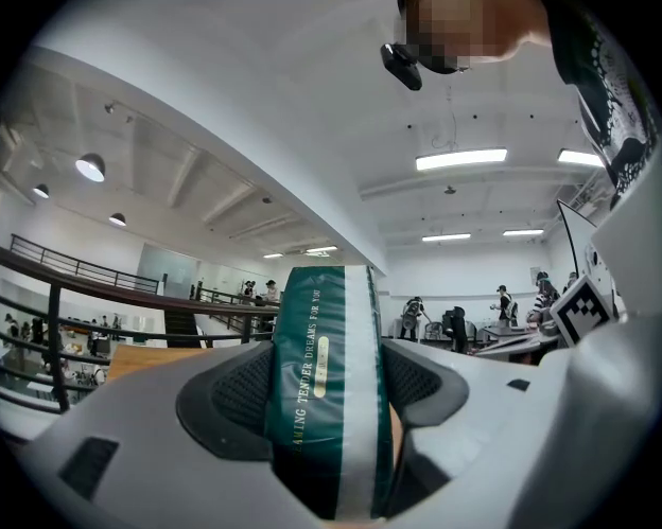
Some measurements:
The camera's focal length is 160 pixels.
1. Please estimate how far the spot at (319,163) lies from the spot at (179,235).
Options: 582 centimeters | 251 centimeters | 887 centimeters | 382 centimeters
582 centimeters
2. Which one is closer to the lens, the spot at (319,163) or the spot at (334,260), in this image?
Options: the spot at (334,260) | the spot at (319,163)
the spot at (319,163)
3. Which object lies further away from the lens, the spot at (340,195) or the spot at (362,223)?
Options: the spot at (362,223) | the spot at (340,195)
the spot at (362,223)
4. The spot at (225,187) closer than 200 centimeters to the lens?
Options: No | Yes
No
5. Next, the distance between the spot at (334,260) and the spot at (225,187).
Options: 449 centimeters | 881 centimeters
449 centimeters
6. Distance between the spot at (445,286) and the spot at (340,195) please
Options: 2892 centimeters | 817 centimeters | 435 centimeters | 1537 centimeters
435 centimeters
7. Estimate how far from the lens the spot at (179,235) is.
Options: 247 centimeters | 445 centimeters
445 centimeters
